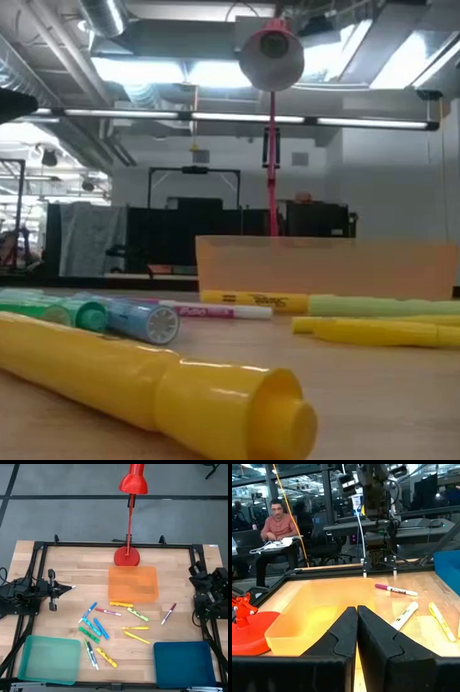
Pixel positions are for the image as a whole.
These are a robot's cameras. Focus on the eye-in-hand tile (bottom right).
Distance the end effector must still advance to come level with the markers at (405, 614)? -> 28.9 cm
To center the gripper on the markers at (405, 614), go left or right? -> right
